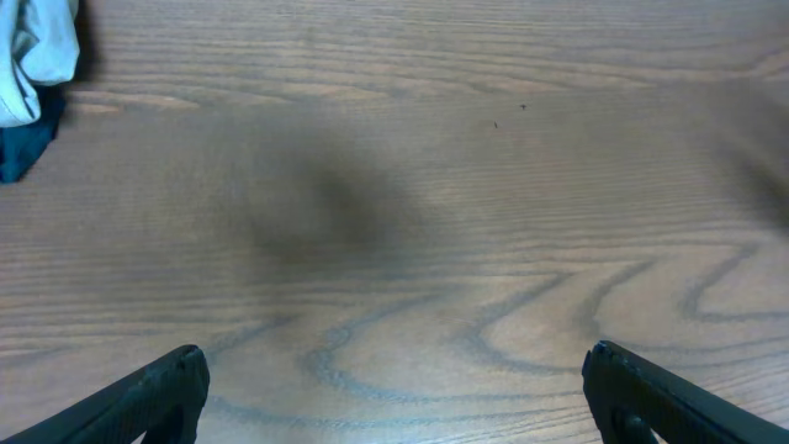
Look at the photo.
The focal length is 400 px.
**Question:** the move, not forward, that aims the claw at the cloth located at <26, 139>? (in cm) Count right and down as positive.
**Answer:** -26.6, -0.1

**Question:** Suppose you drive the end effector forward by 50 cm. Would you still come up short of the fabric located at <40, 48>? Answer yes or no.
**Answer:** No.

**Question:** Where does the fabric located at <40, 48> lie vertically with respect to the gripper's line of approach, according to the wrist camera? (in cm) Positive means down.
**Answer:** -6.0

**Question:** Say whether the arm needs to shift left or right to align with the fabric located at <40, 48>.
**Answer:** left

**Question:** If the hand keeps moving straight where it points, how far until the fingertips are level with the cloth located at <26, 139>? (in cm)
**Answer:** 21.0

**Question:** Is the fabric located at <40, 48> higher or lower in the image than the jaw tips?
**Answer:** Higher.

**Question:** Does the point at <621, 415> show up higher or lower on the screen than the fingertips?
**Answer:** Lower.

